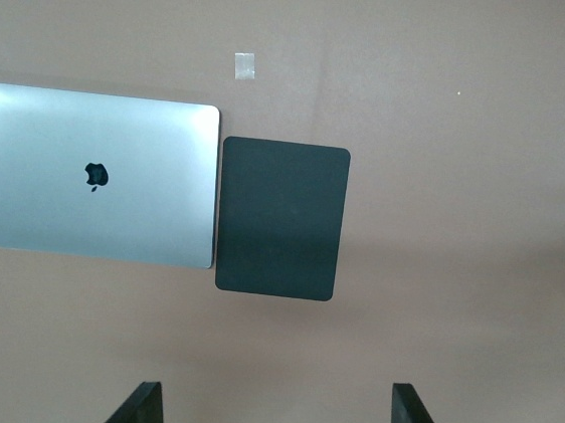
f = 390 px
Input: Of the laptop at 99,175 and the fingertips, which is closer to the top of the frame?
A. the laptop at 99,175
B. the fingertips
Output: A. the laptop at 99,175
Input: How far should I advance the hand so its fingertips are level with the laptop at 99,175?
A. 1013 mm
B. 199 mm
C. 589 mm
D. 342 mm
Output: D. 342 mm
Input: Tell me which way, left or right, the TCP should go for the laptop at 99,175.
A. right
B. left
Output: B. left
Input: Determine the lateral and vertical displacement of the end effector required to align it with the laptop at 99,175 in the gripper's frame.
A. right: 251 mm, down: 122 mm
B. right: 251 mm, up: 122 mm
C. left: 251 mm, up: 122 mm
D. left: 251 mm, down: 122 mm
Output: C. left: 251 mm, up: 122 mm
